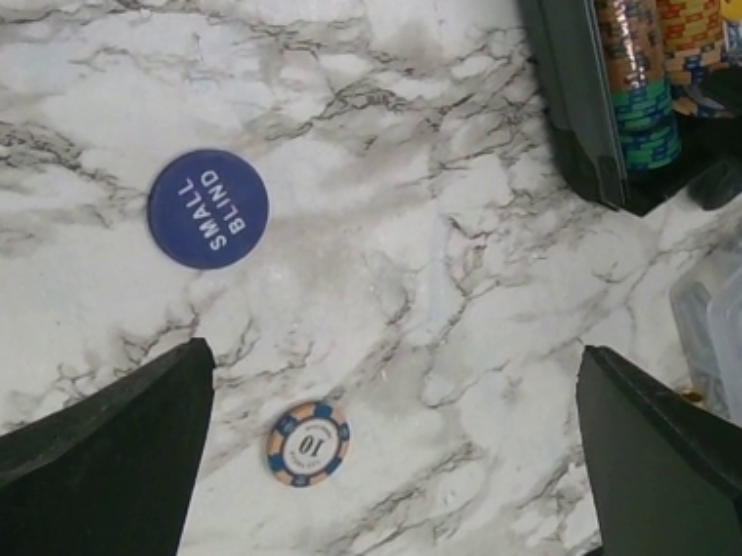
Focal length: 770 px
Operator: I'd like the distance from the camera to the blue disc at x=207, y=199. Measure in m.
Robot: About 0.298 meters from the camera.
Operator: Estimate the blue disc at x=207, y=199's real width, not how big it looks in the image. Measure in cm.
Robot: Close to 4.7 centimeters.
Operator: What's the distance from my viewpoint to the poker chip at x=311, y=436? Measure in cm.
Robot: About 35.0 centimeters.
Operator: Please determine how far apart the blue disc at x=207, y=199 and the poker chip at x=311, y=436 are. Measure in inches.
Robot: About 4.7 inches apart.
